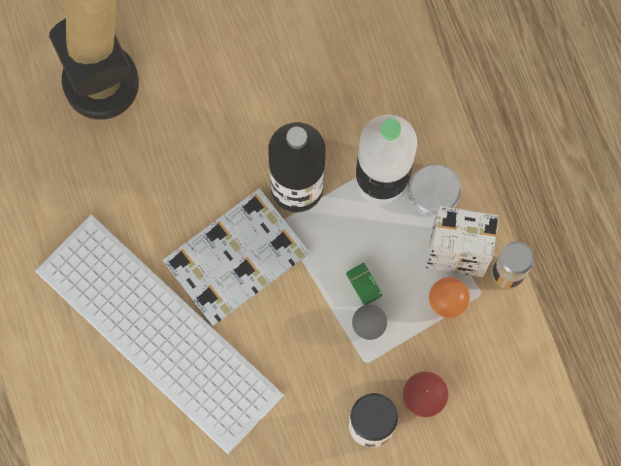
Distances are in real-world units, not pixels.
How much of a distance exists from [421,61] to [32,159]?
2.190 ft

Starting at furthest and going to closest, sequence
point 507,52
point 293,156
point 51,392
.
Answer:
point 507,52
point 51,392
point 293,156

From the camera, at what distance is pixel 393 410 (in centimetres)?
283.1

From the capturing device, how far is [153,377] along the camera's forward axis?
2.936 metres

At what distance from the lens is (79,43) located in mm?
2761

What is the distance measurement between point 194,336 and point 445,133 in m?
0.536

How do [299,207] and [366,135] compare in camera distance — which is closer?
[366,135]

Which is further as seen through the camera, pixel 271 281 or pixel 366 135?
pixel 271 281

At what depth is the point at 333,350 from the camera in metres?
2.961

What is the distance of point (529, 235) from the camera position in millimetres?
3736

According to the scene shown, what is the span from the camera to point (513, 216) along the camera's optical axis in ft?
12.282

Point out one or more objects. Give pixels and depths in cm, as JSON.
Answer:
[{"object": "can", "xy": [373, 419], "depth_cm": 282.8}, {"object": "keyboard", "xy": [159, 334], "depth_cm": 294.8}]

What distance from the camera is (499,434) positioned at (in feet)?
9.626

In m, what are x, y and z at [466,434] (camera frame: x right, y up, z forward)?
(0.249, -0.323, 2.934)

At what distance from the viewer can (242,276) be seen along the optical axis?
2975 millimetres

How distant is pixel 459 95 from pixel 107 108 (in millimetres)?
1020

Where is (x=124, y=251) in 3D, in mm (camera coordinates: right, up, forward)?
(-302, -31, 2980)

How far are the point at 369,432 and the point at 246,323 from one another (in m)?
0.291
